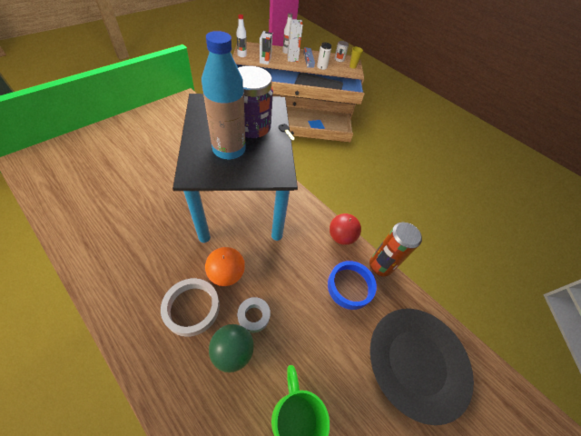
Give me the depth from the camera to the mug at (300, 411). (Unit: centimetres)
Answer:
around 44.9 centimeters
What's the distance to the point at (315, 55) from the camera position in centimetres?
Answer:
around 201.2 centimeters
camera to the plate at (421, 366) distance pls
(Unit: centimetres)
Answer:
around 50.5 centimeters
